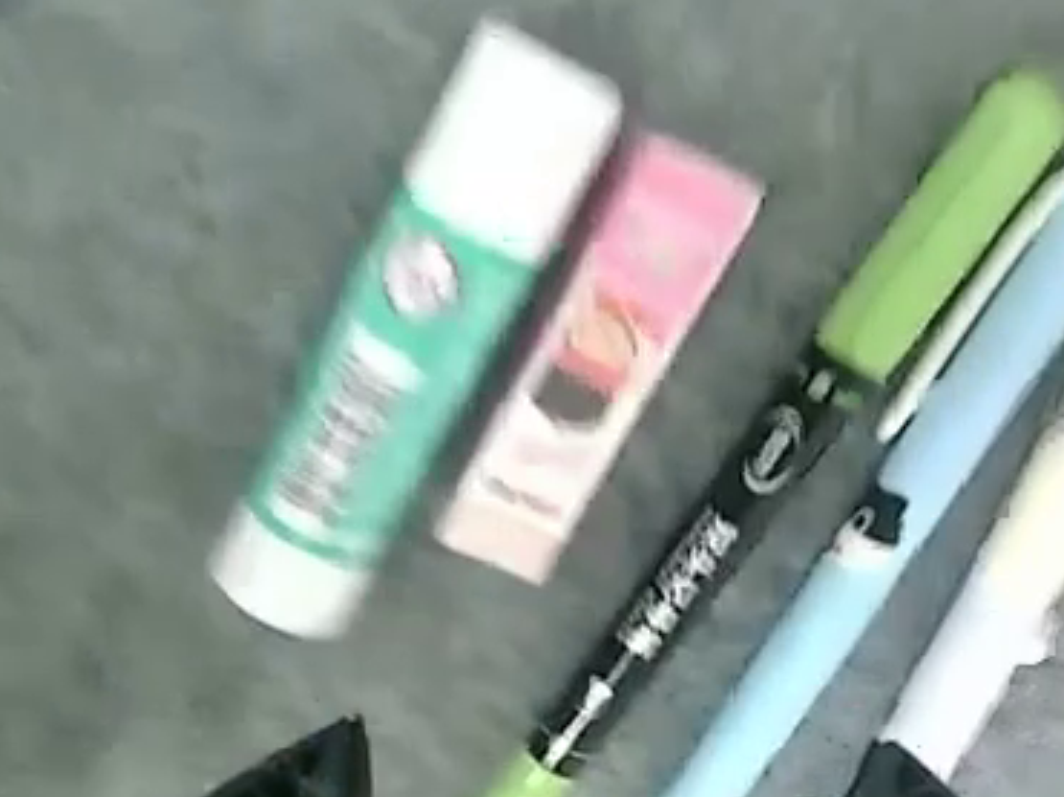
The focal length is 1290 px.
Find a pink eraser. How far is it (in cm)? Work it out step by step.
Position in the image: (599, 358)
Edge pixels: (494, 564), (707, 153)
Size in pixels = √((707 - 494)² + (564 - 153)²) = 463 px
Real size ≈ 5.9 cm
Distance from the camera = focal length · real size / size in pixels = 1290 · 5.9 / 463 = 16.4 cm
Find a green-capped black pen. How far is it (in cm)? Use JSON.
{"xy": [774, 464], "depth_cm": 18.1}
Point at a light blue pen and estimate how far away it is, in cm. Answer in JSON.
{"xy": [933, 479], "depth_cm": 18.3}
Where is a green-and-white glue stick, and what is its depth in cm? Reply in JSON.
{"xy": [395, 338], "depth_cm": 16.0}
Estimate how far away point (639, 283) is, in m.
0.161
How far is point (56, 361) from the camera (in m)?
0.178
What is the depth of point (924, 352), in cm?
18.0
